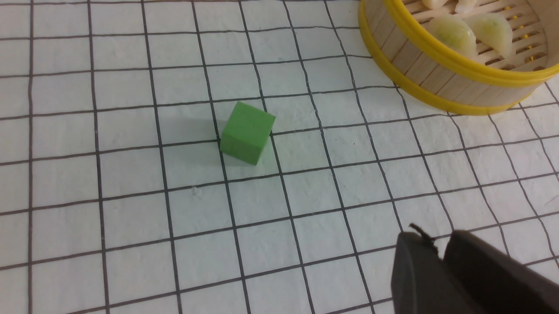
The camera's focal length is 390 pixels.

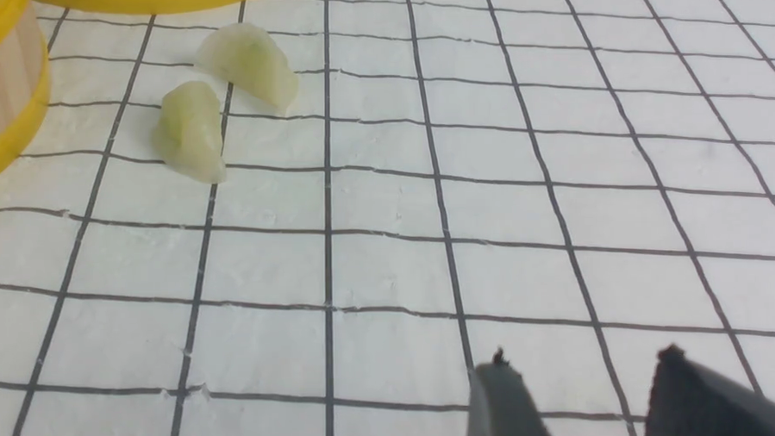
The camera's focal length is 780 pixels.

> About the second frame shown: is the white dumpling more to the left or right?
left
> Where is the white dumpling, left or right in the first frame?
right
